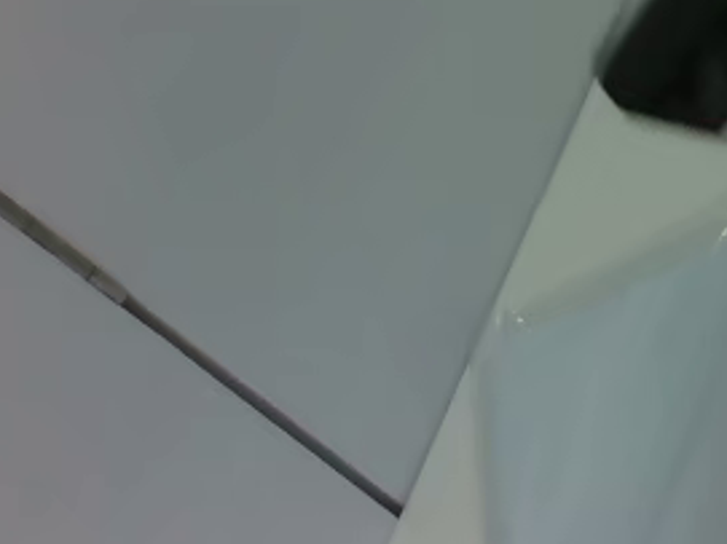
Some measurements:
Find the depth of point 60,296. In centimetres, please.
39.0 cm
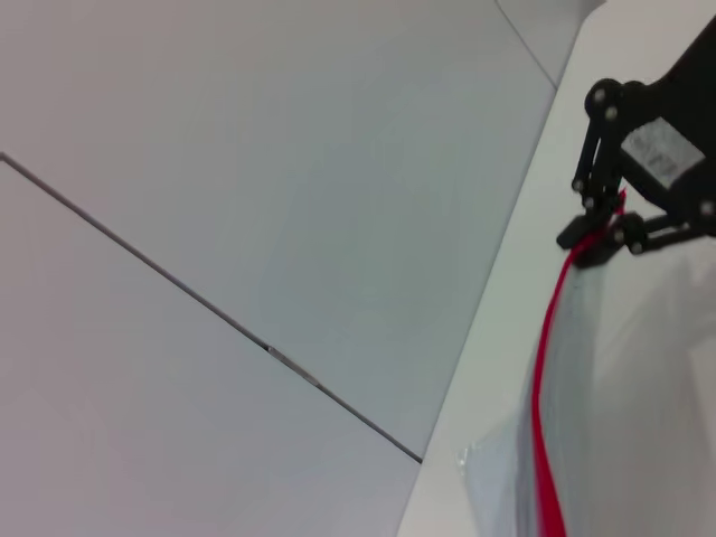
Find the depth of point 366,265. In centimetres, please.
48.4 cm
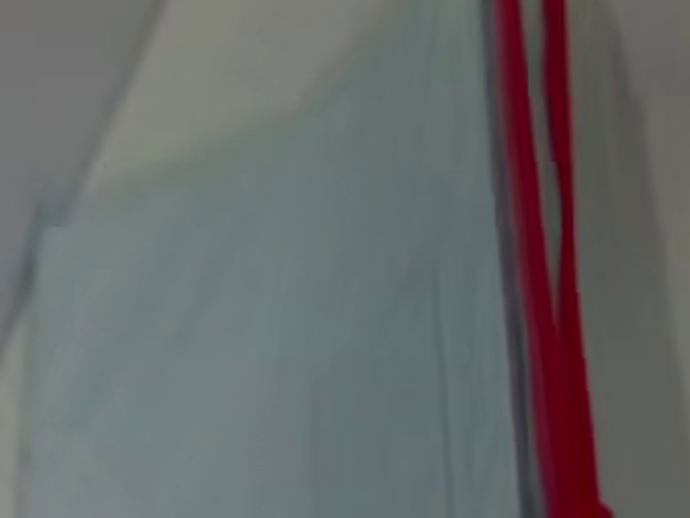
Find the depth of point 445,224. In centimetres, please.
36.4 cm
